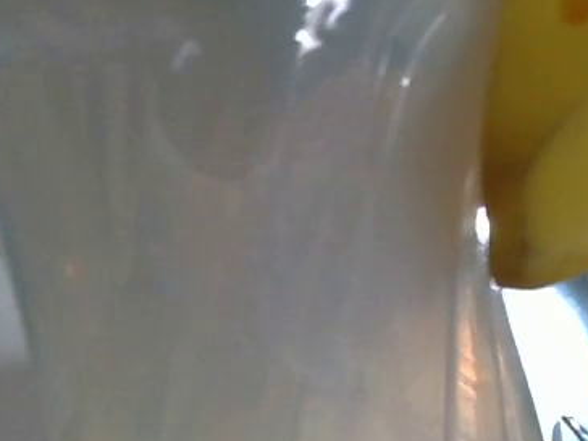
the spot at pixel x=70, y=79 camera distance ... 0.06 metres
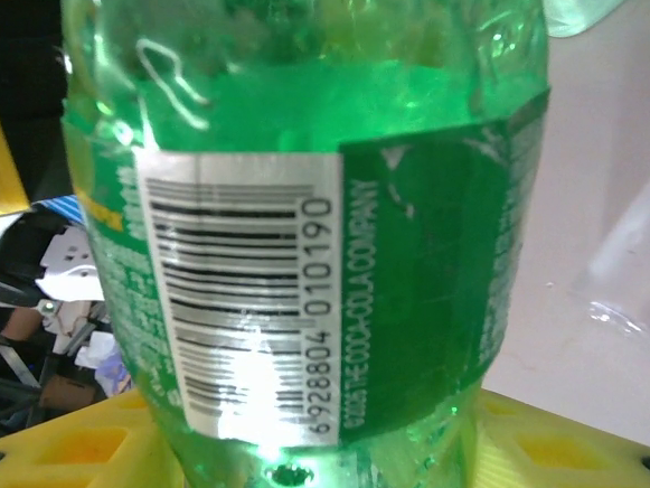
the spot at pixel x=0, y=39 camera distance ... 0.11 metres
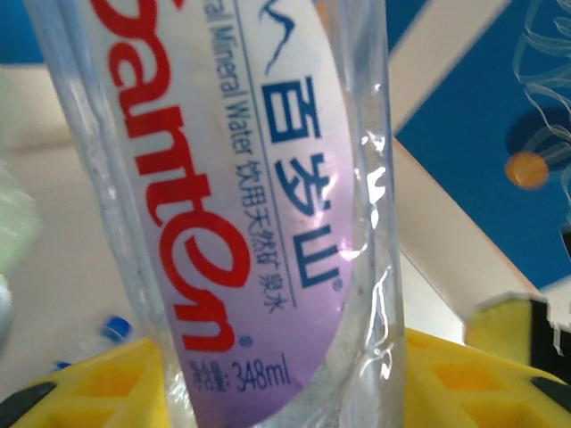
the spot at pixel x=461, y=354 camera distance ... 0.07 metres
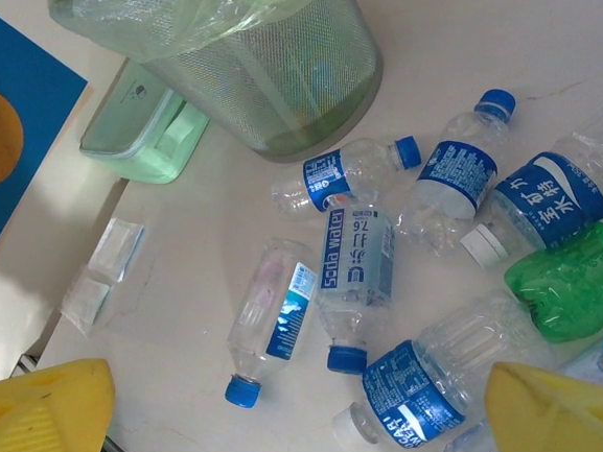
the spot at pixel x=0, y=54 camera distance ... 0.64 metres
